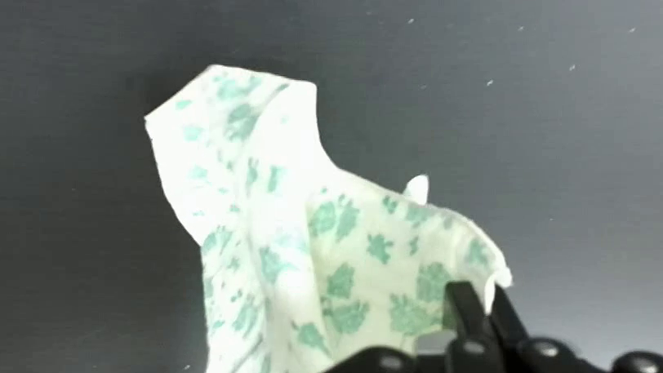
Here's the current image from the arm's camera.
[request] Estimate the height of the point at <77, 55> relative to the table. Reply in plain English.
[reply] It's 0.0 cm up.
